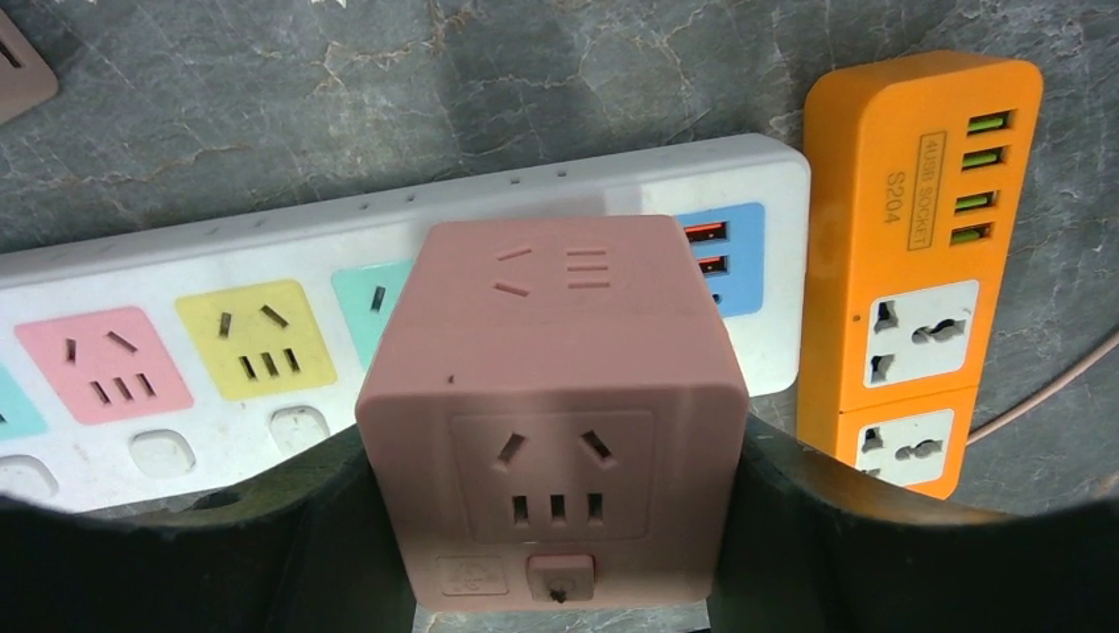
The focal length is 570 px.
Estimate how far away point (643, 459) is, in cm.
9.2
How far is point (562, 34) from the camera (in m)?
0.16
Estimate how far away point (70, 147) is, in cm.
15.6
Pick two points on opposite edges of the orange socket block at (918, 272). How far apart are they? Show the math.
Actual size ≈ 11.3 cm
Edges: (915, 413), (924, 55)
Size in pixels = √((924 − 915)² + (413 − 55)²) = 358 px
